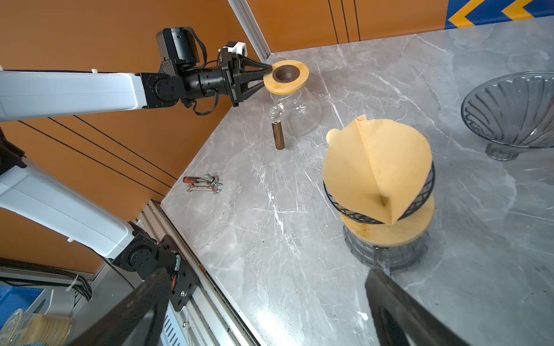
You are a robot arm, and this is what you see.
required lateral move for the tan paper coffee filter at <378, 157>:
Right
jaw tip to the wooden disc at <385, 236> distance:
16.8 cm
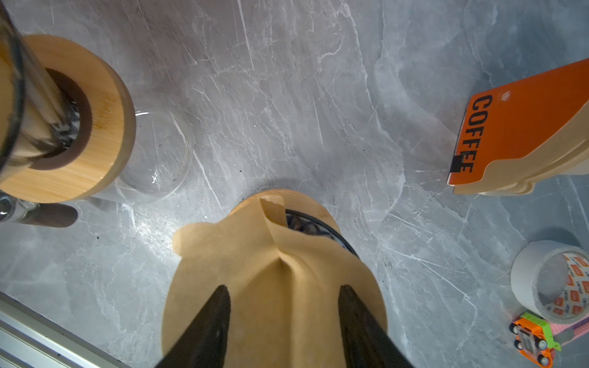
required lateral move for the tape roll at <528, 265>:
Right
